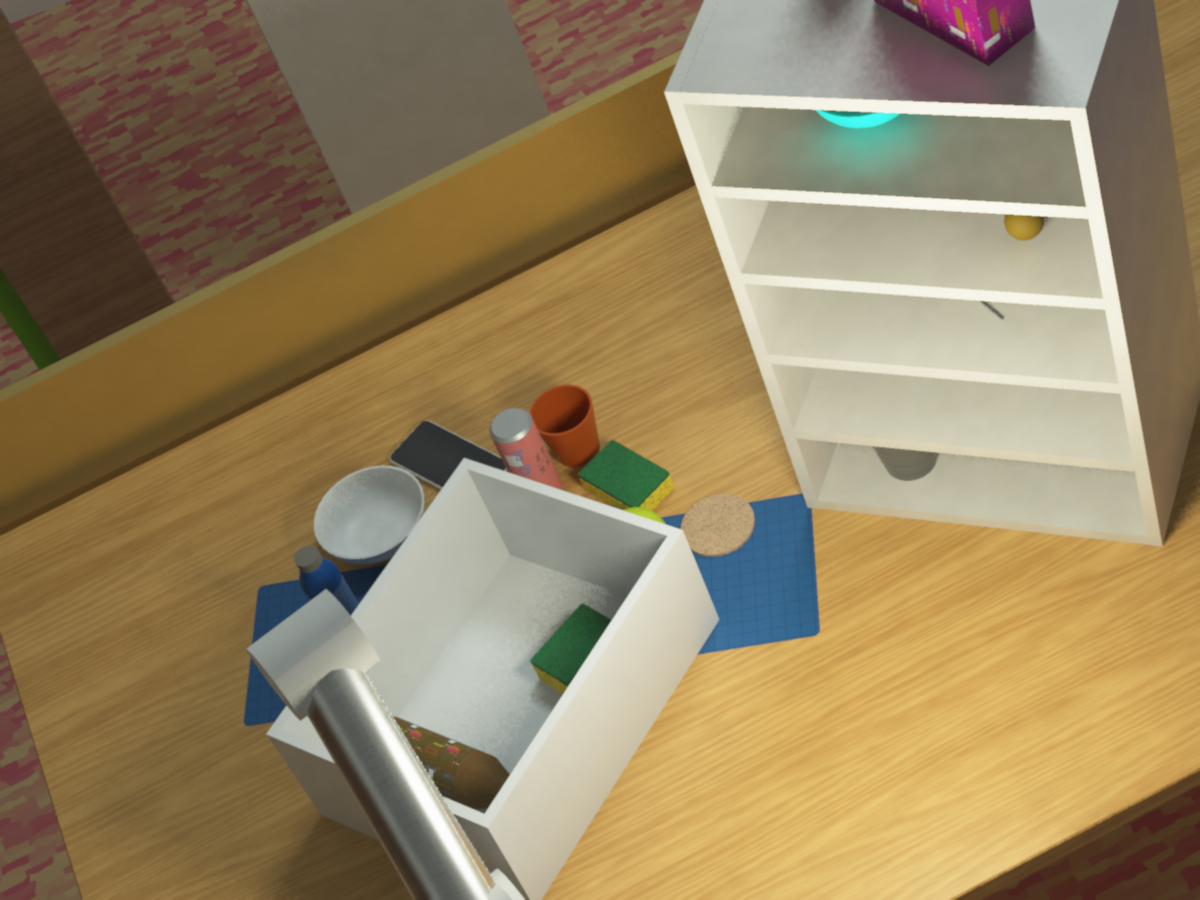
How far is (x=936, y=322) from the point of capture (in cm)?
270.2

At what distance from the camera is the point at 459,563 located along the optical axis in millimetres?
2938

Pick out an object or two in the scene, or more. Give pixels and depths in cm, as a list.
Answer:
- cup (567, 424): 310.6 cm
- sponge (569, 647): 286.2 cm

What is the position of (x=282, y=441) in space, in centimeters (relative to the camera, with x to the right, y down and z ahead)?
(-40.6, -1.1, 324.8)

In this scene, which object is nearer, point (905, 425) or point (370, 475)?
point (905, 425)

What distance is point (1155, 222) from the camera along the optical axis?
259.7cm

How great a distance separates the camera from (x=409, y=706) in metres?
2.921

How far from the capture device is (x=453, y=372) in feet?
10.639

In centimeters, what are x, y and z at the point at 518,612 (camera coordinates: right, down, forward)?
(-9.5, 18.9, 296.4)

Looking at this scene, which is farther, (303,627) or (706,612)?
(706,612)

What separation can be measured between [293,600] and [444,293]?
49.7cm

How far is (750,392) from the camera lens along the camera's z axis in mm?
3085

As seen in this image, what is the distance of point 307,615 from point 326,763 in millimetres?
512

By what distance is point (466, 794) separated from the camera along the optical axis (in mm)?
2765

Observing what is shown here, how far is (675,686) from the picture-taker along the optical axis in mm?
2838

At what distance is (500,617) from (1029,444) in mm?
655

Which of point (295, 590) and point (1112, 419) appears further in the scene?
point (295, 590)

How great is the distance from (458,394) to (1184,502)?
0.928 metres
